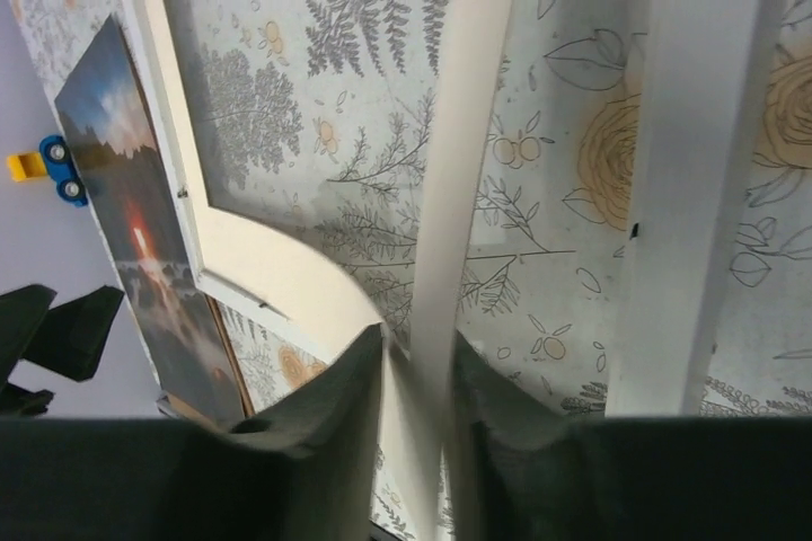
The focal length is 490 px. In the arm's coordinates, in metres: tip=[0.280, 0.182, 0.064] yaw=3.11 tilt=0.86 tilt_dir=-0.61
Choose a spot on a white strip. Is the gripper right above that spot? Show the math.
White strip: at (712, 40)
Spot straight below the gripper: (521, 274)
Offset right in the image: about 0.055 m
Offset up in the image: about 0.082 m
Image right, in the arm's axes = (cos(yaw), sin(yaw)) = (cos(3.11), sin(3.11)) = (-1.000, 0.032)
Image up, in the arm's axes = (-sin(yaw), cos(yaw)) = (-0.032, -1.000)
Move = offset right * image right + offset up * image up = 0.055 * (-1.000, 0.032) + 0.082 * (-0.032, -1.000) = (-0.058, -0.080) m
New position = tip + move = (0.280, 0.182) + (-0.058, -0.080) = (0.222, 0.102) m
Distance to move = sqrt((-0.058)^2 + (-0.080)^2) = 0.099 m
Lined up (within 0.02 m)? 0.099 >= 0.02, so no
